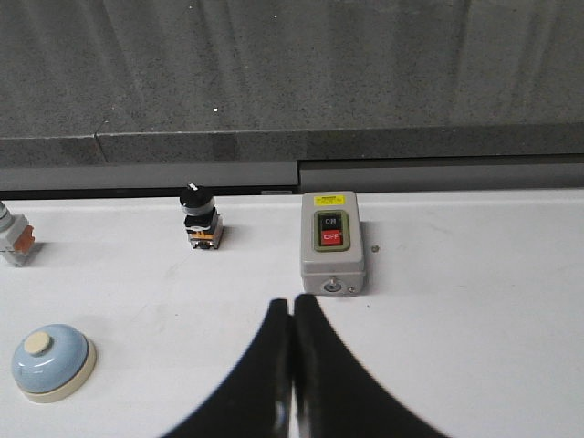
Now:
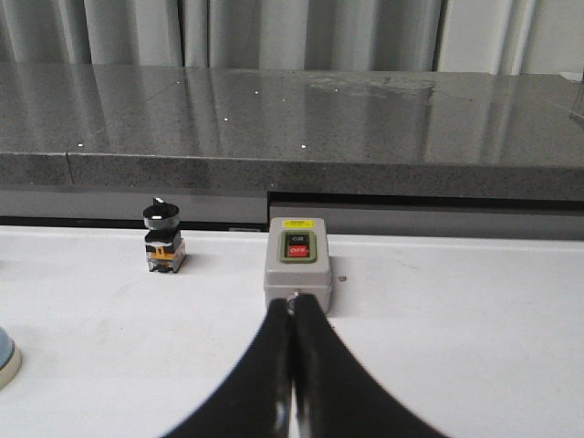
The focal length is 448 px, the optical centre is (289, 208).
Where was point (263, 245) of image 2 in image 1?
[296, 211]
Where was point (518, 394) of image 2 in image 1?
[540, 374]
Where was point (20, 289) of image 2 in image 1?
[79, 275]
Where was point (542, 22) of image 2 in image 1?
out of view
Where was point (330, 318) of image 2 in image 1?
[365, 295]
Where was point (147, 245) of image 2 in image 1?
[187, 229]
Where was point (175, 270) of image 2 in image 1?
[216, 246]
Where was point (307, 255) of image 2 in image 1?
[341, 242]
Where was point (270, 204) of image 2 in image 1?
[300, 167]
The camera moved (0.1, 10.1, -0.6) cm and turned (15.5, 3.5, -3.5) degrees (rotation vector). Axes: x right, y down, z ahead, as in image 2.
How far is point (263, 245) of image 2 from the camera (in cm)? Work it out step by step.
Match in image 1: (296, 211)
Lens distortion: small
Without the rotation = (296, 211) rotated by (-15.5, -3.5, 3.5) degrees = (264, 335)
Parallax in y = 335 − 245 = 90 px
Pixels from centre = 335 − 208 = 127 px
Depth = (focal length × move down − pixels from centre × move ahead) ÷ parallax = (448 × 10.1 − 127 × (-0.6)) ÷ 90 = (4524.8 − (-76.2)) ÷ 90 = 4601 ÷ 90 = 51.1 cm
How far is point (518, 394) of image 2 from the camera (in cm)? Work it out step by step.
Match in image 1: (540, 374)
Lens distortion: small
Without the rotation = (540, 374) rotated by (-15.5, -3.5, 3.5) degrees = (525, 540)
Parallax in y = 540 − 394 = 146 px
Pixels from centre = 540 − 208 = 332 px
Depth = (focal length × move down − pixels from centre × move ahead) ÷ parallax = (448 × 10.1 − 332 × (-0.6)) ÷ 146 = (4524.8 − (-199.2)) ÷ 146 = 4724 ÷ 146 = 32.4 cm
